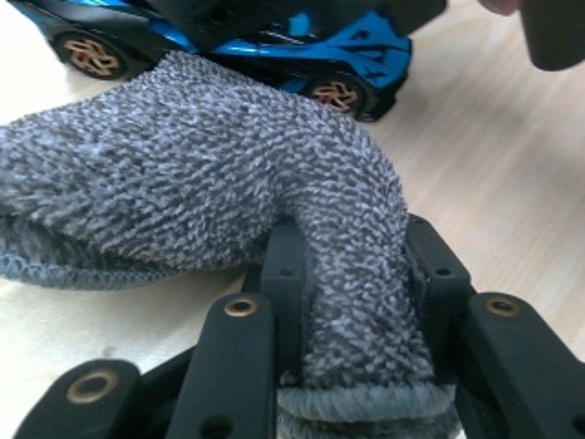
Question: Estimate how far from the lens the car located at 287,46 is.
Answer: 14.5 cm.

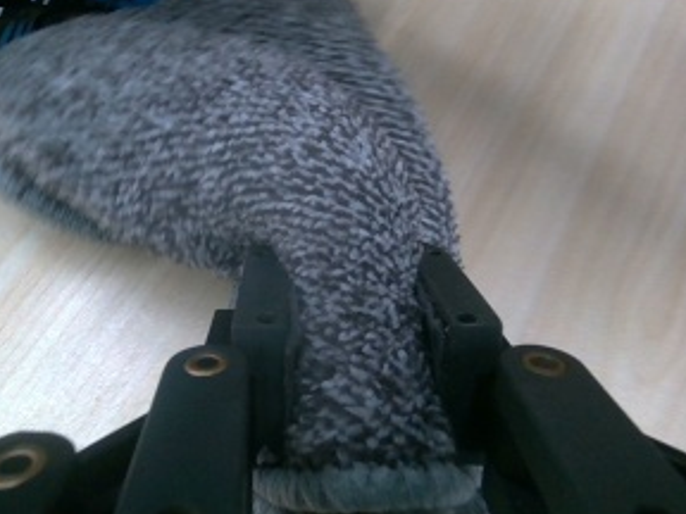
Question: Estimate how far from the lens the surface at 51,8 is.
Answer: 12.1 cm.

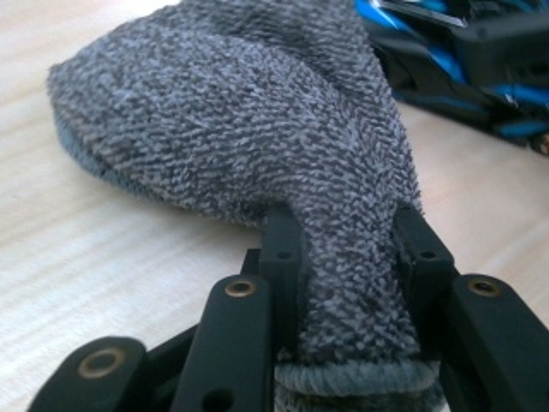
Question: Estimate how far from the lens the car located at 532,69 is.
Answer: 11.5 cm.

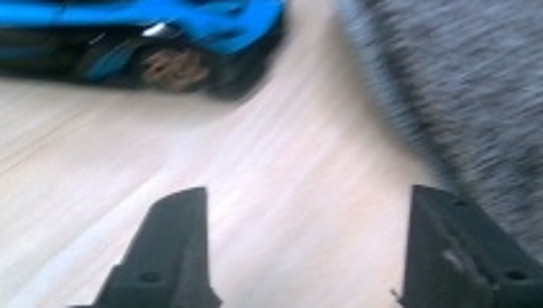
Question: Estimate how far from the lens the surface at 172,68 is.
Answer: 16.0 cm.

